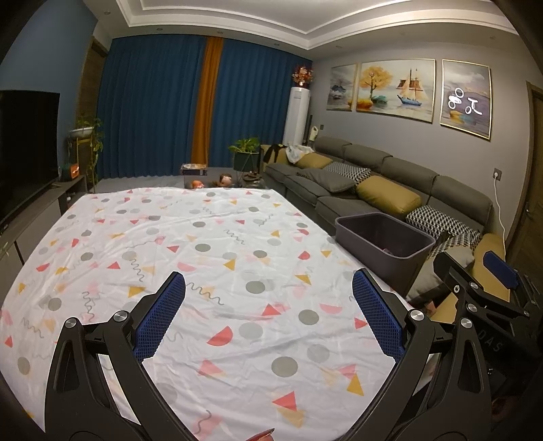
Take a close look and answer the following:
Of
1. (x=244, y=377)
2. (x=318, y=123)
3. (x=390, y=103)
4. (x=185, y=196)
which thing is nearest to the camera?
(x=244, y=377)

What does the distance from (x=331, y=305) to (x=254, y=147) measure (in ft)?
4.88

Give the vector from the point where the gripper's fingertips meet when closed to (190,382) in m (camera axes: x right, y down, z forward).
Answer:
(-0.087, 0.149, 0.029)

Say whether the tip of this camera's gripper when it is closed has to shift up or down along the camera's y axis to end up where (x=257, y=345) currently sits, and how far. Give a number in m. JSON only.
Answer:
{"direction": "down", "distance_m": 0.130}

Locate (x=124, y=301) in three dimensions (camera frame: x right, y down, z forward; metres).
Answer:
(-0.219, 0.128, 0.235)

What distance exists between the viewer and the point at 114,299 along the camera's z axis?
9.05 inches

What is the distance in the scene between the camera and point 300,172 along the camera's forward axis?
238.2 cm

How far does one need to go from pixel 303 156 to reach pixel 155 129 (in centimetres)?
228.6

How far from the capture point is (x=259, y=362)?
203 millimetres

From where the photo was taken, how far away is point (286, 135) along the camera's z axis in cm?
339.6

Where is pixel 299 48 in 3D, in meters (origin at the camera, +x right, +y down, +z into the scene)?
(0.500, -2.841, 2.625)

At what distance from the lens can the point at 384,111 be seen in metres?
2.01

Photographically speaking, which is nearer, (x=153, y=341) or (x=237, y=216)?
(x=153, y=341)

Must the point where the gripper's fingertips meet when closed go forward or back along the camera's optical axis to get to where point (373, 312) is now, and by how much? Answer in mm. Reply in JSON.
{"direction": "back", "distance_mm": 48}

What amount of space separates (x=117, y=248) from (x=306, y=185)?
188.1 centimetres

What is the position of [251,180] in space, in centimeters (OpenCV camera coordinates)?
(-10.3, -20.1, 115.0)

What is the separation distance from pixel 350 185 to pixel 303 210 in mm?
547

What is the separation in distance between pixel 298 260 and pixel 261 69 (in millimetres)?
3588

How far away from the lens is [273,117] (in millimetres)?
3358

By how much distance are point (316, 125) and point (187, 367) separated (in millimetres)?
3708

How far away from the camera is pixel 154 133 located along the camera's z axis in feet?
8.75

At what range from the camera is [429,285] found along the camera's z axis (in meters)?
0.54

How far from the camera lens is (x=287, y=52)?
2883mm

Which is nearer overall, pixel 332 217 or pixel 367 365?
pixel 367 365

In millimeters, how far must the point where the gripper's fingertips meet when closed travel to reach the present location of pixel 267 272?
249

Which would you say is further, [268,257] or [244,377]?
[268,257]

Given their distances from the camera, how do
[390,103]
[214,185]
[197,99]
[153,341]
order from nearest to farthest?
1. [153,341]
2. [214,185]
3. [390,103]
4. [197,99]
